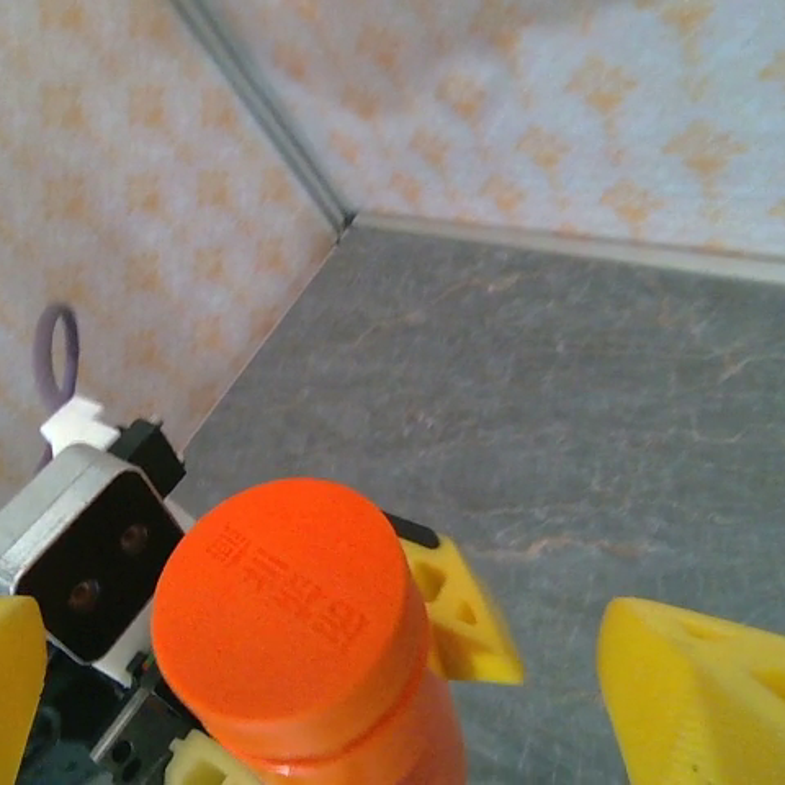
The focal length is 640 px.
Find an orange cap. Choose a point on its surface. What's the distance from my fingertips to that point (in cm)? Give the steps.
Where the fingertips would meet: at (323, 627), depth ~ 9.3 cm
Orange cap: at (290, 628), depth ~ 11.0 cm
Forward = object depth - fingertip depth = 11.0 - 9.3 = 1.7 cm
Right of the fingertips ~ -0.6 cm
Down from the fingertips ~ 0.6 cm
Total distance = sqrt(forward**2 + right**2 + down**2) = sqrt(1.7**2 + (-0.6)**2 + 0.6**2) = 1.9 cm
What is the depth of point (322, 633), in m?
0.11
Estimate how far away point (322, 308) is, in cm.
80.7
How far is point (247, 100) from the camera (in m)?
0.79
